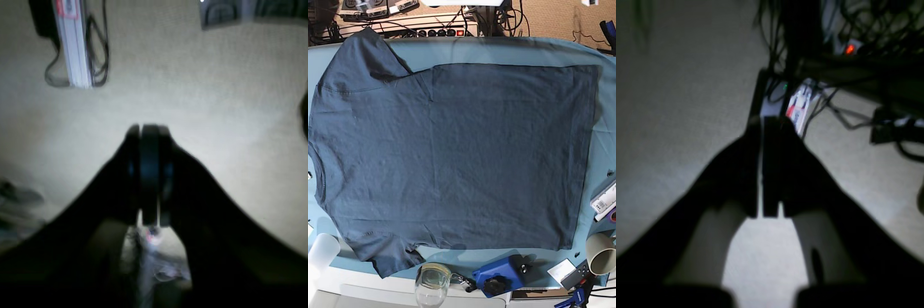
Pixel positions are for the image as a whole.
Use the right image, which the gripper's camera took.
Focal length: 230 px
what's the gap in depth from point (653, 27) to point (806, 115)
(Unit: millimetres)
130mm
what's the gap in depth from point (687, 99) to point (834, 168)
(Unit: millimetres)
141mm
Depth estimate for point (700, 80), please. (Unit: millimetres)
667mm
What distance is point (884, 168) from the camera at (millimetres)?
863mm
